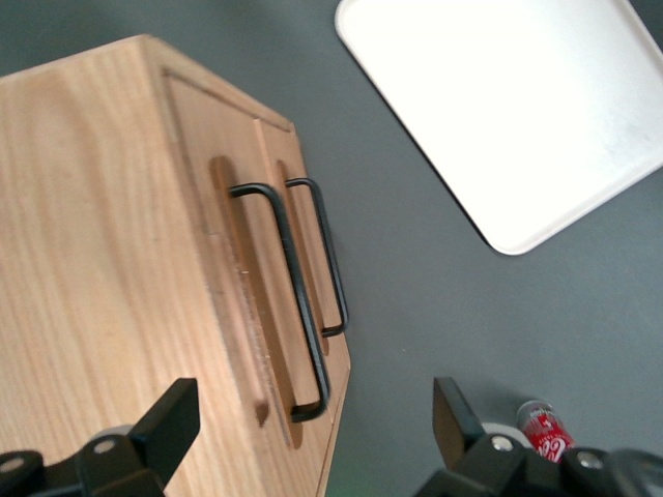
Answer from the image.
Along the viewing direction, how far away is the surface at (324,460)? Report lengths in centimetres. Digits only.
34.5
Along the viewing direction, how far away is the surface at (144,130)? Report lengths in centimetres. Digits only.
20.2
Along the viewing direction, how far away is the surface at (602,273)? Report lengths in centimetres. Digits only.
50.2
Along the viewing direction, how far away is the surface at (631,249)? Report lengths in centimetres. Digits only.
49.2
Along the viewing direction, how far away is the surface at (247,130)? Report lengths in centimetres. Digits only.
33.4
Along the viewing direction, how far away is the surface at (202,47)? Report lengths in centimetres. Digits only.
51.4
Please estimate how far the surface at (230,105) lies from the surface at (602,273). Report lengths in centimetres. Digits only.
48.4
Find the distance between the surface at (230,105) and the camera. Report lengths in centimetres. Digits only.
30.9
